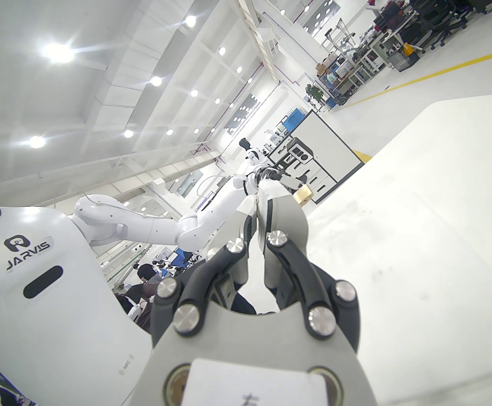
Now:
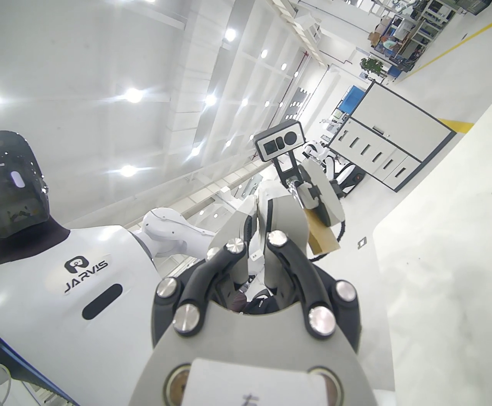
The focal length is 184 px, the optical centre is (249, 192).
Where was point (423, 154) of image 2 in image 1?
[339, 176]
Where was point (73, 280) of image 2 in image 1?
[15, 259]
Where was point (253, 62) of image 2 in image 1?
[209, 56]
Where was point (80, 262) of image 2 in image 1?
[20, 241]
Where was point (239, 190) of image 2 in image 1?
[175, 184]
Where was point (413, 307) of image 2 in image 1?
hidden
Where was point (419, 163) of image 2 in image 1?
[335, 183]
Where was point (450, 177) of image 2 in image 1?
[342, 198]
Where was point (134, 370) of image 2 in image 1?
[74, 347]
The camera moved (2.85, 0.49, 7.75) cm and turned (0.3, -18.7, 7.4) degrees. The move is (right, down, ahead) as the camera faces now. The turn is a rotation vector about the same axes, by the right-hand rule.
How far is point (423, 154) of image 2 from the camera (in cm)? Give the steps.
Match in image 1: (339, 176)
Lens distortion: too large to triangulate
Depth by eye ≈ 168.0 cm
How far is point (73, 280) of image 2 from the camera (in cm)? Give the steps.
Match in image 1: (15, 259)
Lens distortion: too large to triangulate
Depth by eye ≈ 27.4 cm
